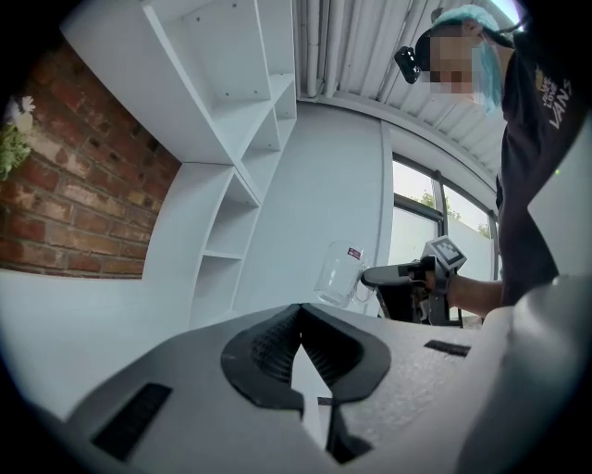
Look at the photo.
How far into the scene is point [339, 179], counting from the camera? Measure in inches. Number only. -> 40.8
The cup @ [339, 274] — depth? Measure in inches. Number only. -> 9.0
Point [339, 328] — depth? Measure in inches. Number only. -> 2.7
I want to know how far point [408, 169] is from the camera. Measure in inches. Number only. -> 57.8
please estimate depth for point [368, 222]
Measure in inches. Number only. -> 37.9
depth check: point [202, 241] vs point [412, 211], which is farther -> point [412, 211]
